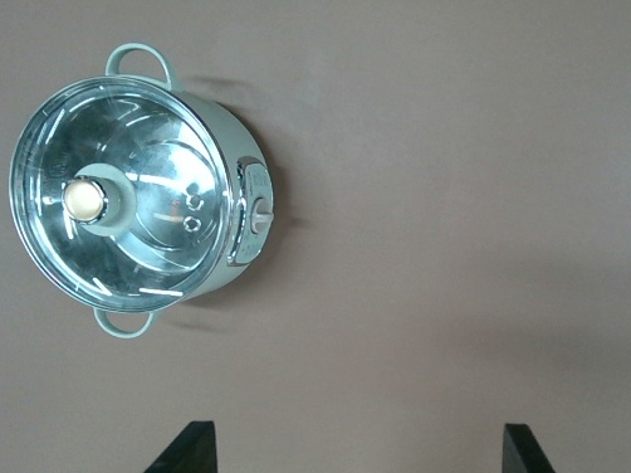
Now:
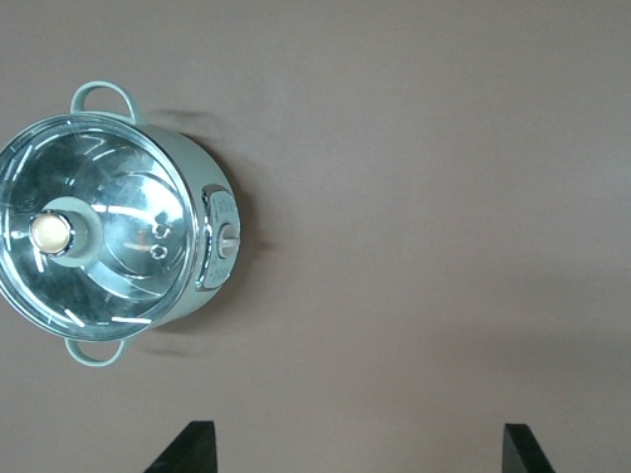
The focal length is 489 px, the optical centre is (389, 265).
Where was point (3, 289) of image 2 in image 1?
[33, 255]
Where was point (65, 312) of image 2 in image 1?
[94, 281]
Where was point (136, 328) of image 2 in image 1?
[165, 302]
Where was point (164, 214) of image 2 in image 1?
[195, 185]
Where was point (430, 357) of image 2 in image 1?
[461, 345]
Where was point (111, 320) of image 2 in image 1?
[140, 291]
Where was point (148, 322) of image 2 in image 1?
[179, 295]
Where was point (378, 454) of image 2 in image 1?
[403, 440]
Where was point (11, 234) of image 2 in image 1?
[43, 199]
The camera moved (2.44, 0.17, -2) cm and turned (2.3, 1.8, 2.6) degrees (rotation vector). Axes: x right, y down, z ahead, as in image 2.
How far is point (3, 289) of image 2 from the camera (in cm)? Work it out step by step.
Same point in image 1: (33, 255)
Lens distortion: small
Corrected for the turn = (33, 255) rotated by (-2.3, -1.8, -2.6) degrees = (9, 292)
Shift in x = 9 - 3 = 6 px, too small to triangulate
Depth by eye ≈ 52.3 cm
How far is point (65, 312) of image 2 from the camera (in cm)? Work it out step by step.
Same point in image 1: (94, 281)
Lens distortion: small
Corrected for the turn = (94, 281) rotated by (-2.3, -1.8, -2.6) degrees = (73, 315)
Shift in x = 73 - 65 = 8 px, too small to triangulate
Depth by eye ≈ 54.4 cm
